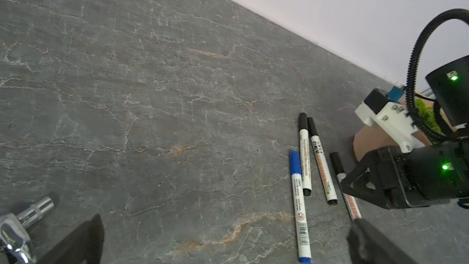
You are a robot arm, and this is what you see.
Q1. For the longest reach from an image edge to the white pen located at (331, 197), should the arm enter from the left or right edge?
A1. left

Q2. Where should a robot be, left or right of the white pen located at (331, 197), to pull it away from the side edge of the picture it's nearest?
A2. left

